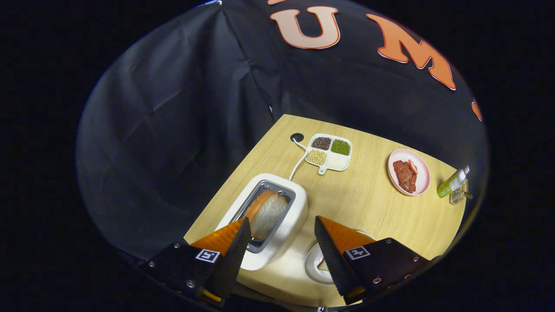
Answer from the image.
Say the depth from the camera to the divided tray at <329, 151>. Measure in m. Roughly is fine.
0.48 meters

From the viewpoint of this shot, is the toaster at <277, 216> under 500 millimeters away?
yes

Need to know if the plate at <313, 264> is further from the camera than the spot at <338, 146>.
no

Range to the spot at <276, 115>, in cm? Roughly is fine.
92 centimeters

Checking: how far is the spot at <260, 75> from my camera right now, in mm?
695 millimeters

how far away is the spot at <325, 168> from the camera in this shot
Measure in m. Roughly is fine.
0.43 meters

